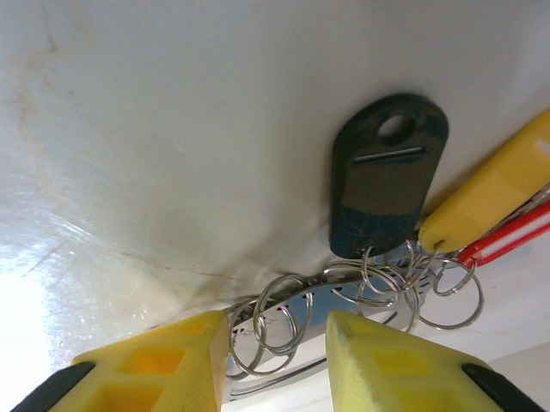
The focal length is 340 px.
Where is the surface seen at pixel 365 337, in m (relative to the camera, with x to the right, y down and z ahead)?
(0.020, 0.029, 0.074)

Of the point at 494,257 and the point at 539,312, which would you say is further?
the point at 539,312

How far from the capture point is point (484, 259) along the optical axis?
4.68 inches

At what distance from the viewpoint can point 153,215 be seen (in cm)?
6.7

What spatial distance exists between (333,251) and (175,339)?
0.04m

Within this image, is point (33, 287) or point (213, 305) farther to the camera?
point (213, 305)

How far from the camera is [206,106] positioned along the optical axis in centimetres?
5.1

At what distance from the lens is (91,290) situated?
0.08 m

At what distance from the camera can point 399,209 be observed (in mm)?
77

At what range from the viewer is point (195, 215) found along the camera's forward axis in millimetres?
70

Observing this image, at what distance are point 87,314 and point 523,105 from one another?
0.12m

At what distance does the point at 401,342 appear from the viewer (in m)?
0.07

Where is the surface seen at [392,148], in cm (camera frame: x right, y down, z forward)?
(2.2, -1.1, 6.3)

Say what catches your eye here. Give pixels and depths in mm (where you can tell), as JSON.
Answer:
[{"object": "red plastic tag", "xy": [511, 233]}, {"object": "black oval plastic tag", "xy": [387, 176], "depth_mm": 68}, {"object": "yellow plastic tag", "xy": [490, 189], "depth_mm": 80}, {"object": "keys", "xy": [382, 283], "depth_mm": 108}]

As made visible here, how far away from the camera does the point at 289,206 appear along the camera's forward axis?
0.07 meters

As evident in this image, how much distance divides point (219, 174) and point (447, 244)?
6.9cm

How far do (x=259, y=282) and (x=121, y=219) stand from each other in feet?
0.16

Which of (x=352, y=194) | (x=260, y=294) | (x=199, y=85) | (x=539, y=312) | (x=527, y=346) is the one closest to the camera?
(x=199, y=85)
